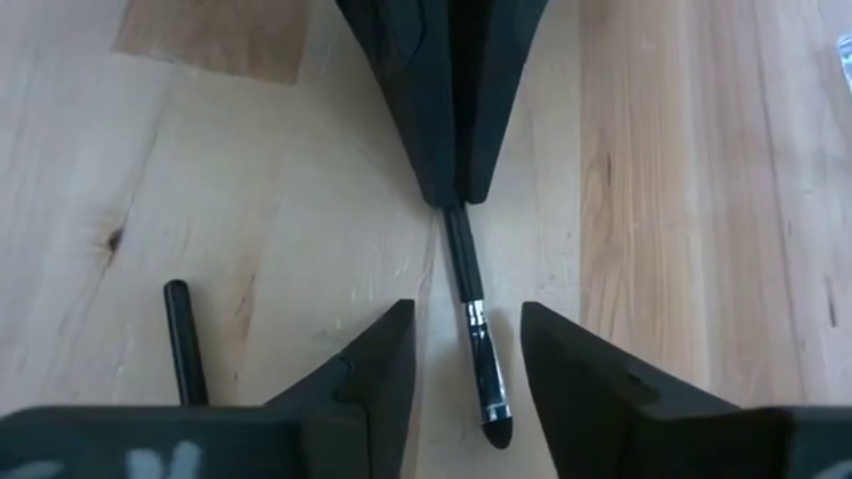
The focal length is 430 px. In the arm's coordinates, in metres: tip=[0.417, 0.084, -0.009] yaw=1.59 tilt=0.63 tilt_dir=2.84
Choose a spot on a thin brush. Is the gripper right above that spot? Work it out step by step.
Thin brush: pixel (495, 413)
Where the gripper would land: (469, 314)
Error right in the image ≈ 0.006 m
Error up in the image ≈ -0.023 m
Image right, in the arm's axes = (cos(yaw), sin(yaw)) = (cos(1.59), sin(1.59)) = (-0.019, 1.000)
Image up, in the arm's axes = (-sin(yaw), cos(yaw)) = (-1.000, -0.019)
Move = error right * image right + error up * image up = 0.006 * (-0.019, 1.000) + (-0.023) * (-1.000, -0.019) = (0.023, 0.006) m
Target = tip + move = (0.417, 0.084) + (0.023, 0.006) = (0.440, 0.090) m
Length of the move = sqrt(0.023^2 + 0.006^2) = 0.024 m
Lined up (within 0.02 m)? 0.024 >= 0.02, so no
